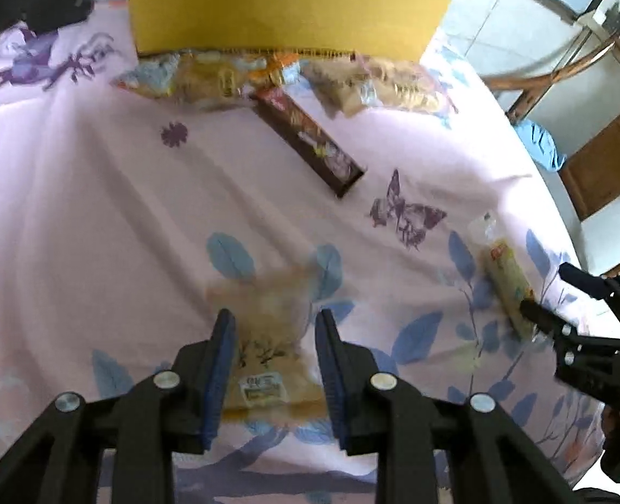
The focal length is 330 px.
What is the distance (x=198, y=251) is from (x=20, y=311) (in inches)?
5.65

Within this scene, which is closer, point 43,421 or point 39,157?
point 43,421

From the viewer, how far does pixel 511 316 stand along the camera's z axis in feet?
0.840

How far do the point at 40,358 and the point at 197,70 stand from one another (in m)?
0.264

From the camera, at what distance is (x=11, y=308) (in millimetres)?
165

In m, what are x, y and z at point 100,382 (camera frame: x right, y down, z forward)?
(-0.130, 0.085, 0.170)

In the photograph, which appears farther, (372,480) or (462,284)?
(462,284)

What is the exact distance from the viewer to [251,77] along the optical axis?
0.275 m

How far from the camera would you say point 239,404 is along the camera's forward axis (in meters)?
0.188

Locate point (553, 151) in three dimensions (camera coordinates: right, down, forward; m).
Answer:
(0.758, -0.288, 0.788)

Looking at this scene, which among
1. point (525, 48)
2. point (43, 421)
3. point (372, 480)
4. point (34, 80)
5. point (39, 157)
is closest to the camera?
point (43, 421)

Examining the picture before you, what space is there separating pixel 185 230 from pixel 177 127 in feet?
0.320

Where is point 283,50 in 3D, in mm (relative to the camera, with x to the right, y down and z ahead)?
(-23, -207, 300)

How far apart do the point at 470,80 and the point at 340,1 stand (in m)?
0.245

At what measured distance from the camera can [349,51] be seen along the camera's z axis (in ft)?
1.034

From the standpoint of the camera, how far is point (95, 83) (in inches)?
9.88

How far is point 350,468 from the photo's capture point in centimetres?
18.7

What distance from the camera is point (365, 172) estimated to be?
0.279 metres

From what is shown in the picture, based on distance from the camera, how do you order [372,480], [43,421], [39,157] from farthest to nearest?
1. [39,157]
2. [372,480]
3. [43,421]

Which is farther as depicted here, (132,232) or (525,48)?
(525,48)

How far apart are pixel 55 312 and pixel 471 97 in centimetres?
50.2

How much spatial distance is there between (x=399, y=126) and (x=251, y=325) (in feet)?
0.789

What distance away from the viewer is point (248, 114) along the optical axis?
0.273 m
